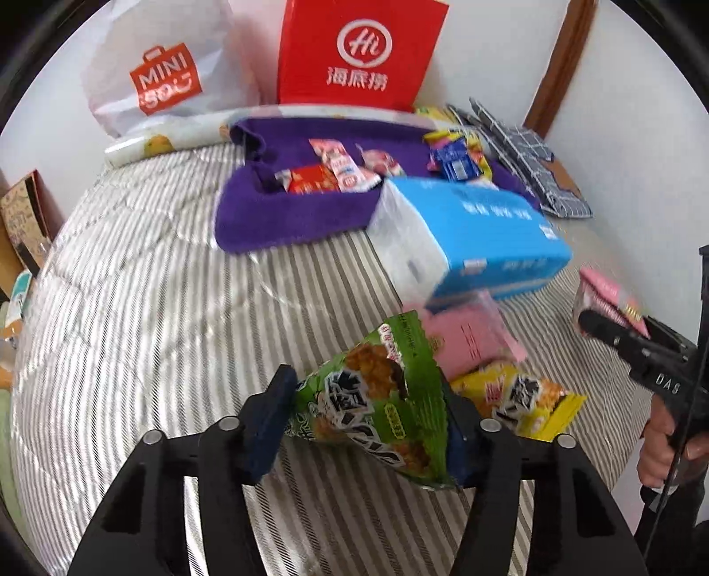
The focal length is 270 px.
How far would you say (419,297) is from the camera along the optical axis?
0.527 ft

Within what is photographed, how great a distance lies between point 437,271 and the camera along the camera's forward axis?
0.140 m

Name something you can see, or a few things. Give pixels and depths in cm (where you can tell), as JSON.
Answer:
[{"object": "red paper bag", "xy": [359, 53]}, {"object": "purple towel", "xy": [284, 213], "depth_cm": 17.1}, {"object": "flat pink packet", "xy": [470, 341], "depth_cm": 13.3}, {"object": "white plastic bag", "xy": [164, 75]}, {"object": "green snack bag", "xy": [377, 399], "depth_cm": 8.0}, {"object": "blue tissue pack", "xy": [470, 226], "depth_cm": 15.1}]

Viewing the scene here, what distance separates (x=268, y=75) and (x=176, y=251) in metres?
0.396

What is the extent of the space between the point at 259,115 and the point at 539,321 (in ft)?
1.257

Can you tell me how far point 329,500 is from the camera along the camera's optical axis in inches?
4.01

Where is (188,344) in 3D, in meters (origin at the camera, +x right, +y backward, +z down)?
(-0.098, -0.133, 0.025)

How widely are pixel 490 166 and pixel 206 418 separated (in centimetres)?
42.5

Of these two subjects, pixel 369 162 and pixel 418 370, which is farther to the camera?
pixel 369 162

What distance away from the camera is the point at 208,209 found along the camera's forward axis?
0.669ft

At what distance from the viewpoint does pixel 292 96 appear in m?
0.313

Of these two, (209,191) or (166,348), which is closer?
(166,348)

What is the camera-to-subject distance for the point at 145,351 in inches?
4.82

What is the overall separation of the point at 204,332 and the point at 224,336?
0.045 ft

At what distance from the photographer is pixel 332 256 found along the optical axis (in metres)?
0.195

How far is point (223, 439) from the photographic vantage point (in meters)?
0.065

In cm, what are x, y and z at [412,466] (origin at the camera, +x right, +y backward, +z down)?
(1.7, -7.6, 5.4)

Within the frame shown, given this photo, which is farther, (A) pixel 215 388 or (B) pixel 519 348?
(B) pixel 519 348
